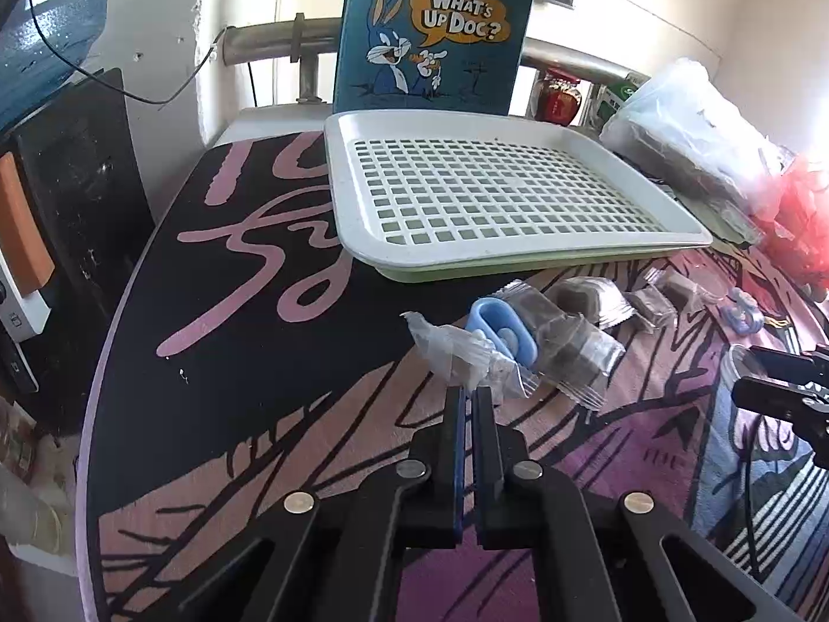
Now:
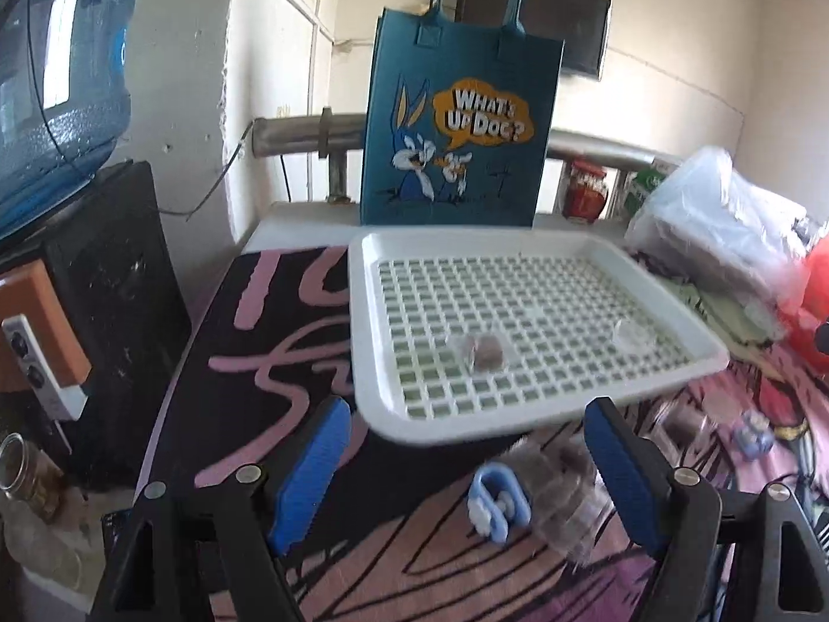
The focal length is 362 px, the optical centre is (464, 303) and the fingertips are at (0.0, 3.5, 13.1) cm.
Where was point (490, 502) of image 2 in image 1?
[491, 333]
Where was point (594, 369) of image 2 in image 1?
[579, 230]
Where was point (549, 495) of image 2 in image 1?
[553, 331]
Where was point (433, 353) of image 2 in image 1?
[415, 207]
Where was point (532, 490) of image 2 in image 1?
[535, 324]
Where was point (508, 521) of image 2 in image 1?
[513, 355]
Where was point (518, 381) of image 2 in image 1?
[505, 232]
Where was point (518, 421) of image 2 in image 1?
[513, 250]
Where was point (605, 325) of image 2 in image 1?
[587, 199]
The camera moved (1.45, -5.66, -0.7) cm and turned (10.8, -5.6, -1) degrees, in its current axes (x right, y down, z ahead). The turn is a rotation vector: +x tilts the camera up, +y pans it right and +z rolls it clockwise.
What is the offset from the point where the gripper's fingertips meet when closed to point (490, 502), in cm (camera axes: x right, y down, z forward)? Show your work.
Match in image 1: (491, 333)
Lens distortion: too large to triangulate
Depth by eye ≈ 16.5 cm
Right of the camera ≈ 1.3 cm
Down from the camera ≈ 10.1 cm
Offset = (right, down, depth) - fingertips = (1.3, 10.1, 16.5) - (0.0, 3.5, 13.1) = (1.3, 6.6, 3.4) cm
Is that point where the fingertips would close? no
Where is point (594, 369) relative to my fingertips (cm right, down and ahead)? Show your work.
Match in image 1: (579, 230)
Lens distortion: too large to triangulate
Depth by eye ≈ 26.9 cm
Right of the camera ≈ 10.2 cm
Down from the camera ≈ 5.2 cm
Offset = (right, down, depth) - fingertips = (10.2, 5.2, 26.9) - (0.0, 3.5, 13.1) = (10.2, 1.7, 13.8) cm
Is that point where the fingertips would close? no
